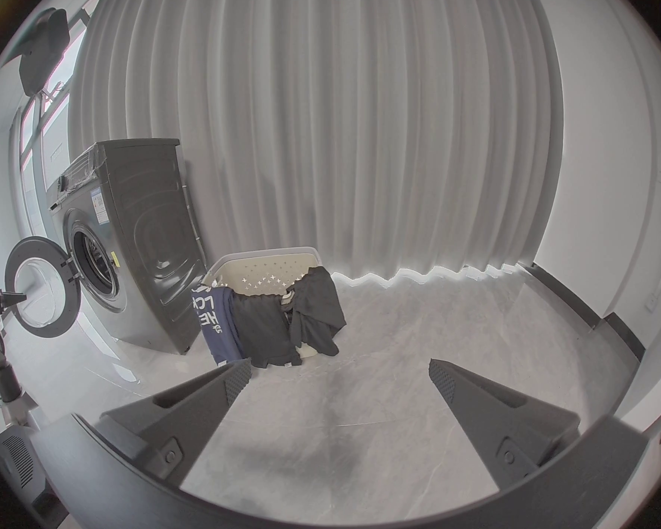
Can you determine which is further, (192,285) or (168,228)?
(192,285)

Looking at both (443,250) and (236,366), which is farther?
(443,250)

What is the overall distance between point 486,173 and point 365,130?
27.68 inches

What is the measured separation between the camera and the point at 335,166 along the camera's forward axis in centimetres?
85.8

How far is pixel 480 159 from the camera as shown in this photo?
77.5 centimetres

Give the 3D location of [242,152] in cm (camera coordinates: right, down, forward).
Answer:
(-42.4, -53.8, 81.0)

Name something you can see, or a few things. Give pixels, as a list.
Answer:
- dark skirting (573, 298)

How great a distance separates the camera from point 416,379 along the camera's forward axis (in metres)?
0.588

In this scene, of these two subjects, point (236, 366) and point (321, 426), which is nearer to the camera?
point (236, 366)

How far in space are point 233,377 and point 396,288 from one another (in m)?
1.090

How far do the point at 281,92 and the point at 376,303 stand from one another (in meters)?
1.096

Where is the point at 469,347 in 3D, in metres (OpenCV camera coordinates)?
(0.585, 0.352, 0.671)

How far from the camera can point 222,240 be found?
1033 millimetres

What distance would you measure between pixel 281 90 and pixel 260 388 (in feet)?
3.905

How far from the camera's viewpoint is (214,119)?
28.28 inches

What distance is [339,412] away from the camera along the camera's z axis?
51.5 centimetres

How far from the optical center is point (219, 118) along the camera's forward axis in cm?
67.1

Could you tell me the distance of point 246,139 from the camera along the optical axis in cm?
79.3
